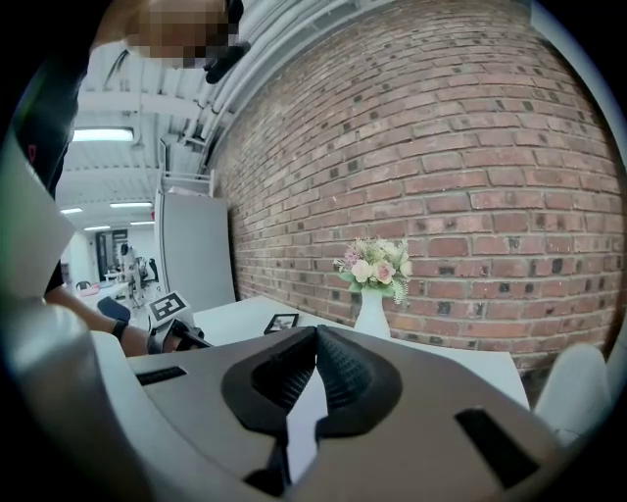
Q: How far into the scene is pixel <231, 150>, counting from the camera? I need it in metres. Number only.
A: 1.274
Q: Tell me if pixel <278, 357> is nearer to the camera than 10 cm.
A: Yes.
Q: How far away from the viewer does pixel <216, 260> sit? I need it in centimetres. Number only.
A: 106.8
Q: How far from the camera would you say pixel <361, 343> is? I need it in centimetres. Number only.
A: 7.7
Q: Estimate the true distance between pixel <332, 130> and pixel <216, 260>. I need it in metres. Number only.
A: 1.186
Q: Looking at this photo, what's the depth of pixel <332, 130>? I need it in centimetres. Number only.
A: 52.8
